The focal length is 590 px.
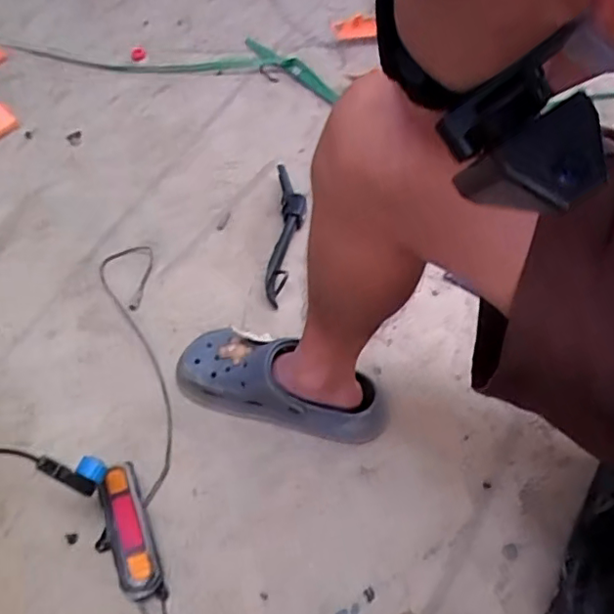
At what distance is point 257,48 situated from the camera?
1.511 metres

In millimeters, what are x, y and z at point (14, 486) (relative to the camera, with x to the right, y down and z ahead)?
(-360, 220, 721)

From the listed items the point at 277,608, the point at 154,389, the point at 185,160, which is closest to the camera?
the point at 277,608

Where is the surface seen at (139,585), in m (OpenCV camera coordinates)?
(-0.177, 0.294, 0.622)

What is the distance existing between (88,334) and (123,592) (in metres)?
0.382

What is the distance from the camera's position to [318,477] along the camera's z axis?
2.330 ft

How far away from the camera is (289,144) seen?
1172 mm

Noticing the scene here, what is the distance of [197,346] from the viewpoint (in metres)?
0.774

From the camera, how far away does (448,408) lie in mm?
755

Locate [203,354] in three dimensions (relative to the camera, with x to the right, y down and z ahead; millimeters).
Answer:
(-135, 62, 768)

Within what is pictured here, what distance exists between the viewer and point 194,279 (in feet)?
3.064

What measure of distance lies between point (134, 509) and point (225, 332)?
9.66 inches

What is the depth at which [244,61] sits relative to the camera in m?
1.418

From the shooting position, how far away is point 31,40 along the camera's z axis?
1.536 meters

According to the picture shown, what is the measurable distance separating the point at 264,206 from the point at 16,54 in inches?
28.78

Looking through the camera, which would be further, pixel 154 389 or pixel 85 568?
pixel 154 389

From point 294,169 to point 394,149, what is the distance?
2.554ft

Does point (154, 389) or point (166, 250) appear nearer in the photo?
point (154, 389)

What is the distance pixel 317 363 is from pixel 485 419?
25.3cm

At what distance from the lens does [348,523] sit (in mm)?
672

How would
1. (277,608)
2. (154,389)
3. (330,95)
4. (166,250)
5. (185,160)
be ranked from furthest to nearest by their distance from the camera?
(330,95), (185,160), (166,250), (154,389), (277,608)

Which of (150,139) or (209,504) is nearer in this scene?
(209,504)

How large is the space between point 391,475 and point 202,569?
0.241 meters
